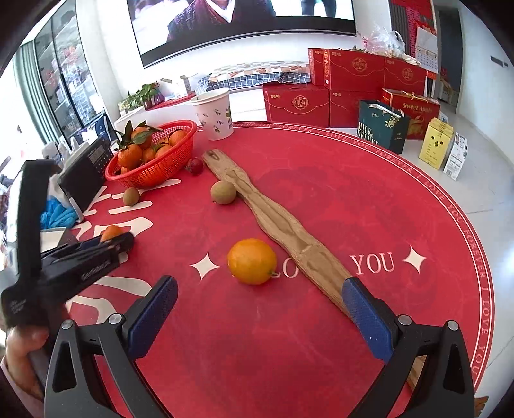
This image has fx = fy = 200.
- distance from the orange near (x=252, y=260) to the paper cup near (x=211, y=105): 27.0 centimeters
- farther from viewpoint the paper cup vs the orange near (x=252, y=260): the paper cup
- breadth of the orange near (x=252, y=260): 3.5 centimeters
